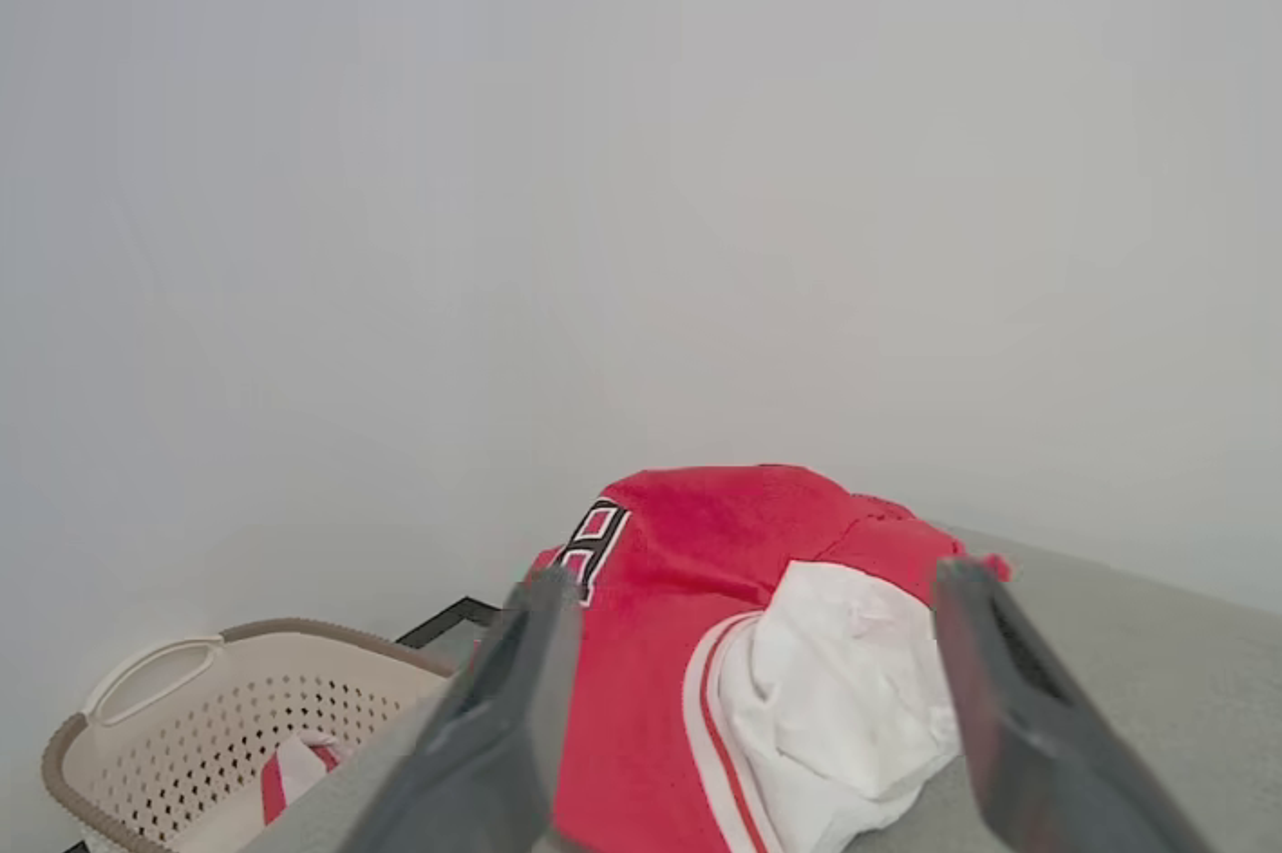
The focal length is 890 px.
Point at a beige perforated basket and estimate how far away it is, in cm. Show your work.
Position in the image: (156, 758)
Edges: (85, 842), (335, 626)
Span in pixels = √((335 − 85)² + (842 − 626)²) = 330 px
Physical span ≈ 24.6 cm
Distance = focal length × physical span / span in pixels = 890 × 24.6 / 330 = 66.3 cm
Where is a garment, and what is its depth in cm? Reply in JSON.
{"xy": [758, 740], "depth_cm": 29.8}
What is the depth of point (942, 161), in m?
0.656
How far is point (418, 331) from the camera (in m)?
0.851
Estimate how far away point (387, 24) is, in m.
0.728
